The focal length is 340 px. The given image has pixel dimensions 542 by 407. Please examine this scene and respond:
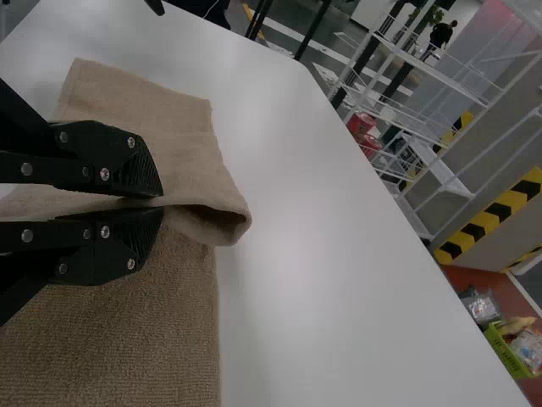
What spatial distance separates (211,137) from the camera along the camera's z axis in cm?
43.5

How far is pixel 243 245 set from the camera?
34.7cm

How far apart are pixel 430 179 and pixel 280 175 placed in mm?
2129

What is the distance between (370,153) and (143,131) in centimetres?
160.0

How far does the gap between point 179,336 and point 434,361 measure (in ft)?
0.895

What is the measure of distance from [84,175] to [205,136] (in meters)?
0.308

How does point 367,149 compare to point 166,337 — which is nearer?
point 166,337

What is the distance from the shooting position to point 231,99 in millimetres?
589

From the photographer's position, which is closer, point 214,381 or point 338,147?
point 214,381

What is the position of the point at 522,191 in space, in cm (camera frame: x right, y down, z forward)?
(140.4, -5.9, 187.6)

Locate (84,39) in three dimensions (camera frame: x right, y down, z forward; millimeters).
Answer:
(-289, -247, 502)

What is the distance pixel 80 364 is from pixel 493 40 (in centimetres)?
255.3

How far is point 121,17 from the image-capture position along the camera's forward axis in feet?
2.058

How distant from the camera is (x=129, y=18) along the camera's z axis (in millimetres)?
641

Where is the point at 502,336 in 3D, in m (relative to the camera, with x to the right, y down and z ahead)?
(1.125, 0.667, 1.631)

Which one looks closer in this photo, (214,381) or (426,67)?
(214,381)

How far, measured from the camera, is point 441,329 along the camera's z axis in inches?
15.53

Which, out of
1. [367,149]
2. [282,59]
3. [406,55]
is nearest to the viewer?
[282,59]

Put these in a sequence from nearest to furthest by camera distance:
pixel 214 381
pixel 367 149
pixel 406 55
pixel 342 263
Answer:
pixel 214 381, pixel 342 263, pixel 406 55, pixel 367 149

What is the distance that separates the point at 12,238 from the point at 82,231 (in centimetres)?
3.0

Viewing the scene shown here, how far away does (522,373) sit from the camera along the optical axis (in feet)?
4.959

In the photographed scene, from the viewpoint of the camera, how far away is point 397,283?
0.420 metres

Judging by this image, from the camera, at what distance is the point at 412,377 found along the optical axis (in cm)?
32.2
